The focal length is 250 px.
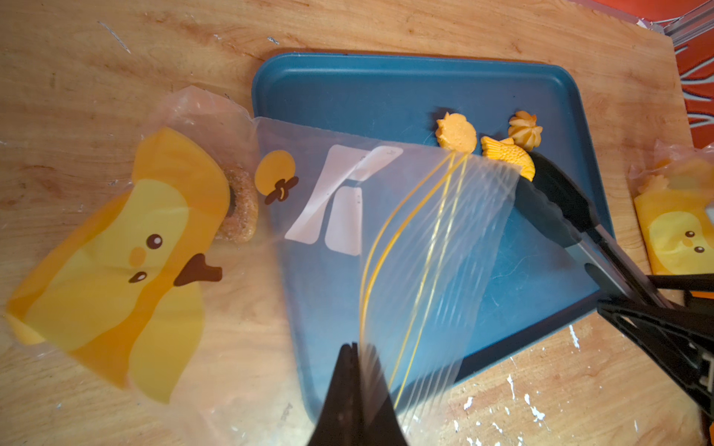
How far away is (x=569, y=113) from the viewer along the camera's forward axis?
0.320 m

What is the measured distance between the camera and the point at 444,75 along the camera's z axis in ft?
0.839

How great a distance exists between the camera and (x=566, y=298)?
0.908 feet

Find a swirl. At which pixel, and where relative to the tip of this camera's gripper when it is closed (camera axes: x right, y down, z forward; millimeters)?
(525,129), offset (175, -136, 172)

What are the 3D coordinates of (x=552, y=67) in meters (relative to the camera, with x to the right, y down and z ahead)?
(0.233, -0.170, 0.306)

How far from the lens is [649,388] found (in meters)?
0.312

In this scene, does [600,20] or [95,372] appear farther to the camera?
[600,20]

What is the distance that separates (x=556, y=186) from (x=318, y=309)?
0.807ft

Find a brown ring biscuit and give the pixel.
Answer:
(239,208)

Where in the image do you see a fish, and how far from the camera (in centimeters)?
(508, 156), 25.3 centimeters

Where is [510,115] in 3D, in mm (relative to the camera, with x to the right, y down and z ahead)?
(167, -106, 282)

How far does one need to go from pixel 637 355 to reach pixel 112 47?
1.958 feet

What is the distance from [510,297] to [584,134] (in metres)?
0.227

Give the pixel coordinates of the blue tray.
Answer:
(386, 84)

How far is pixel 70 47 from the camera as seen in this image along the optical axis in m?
0.159

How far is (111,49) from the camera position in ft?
0.545

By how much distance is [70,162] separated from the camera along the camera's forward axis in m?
0.152

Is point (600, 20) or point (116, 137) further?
point (600, 20)

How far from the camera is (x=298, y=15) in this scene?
0.700 feet

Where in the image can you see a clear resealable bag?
[405,231]

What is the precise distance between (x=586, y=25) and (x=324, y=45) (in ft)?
1.346
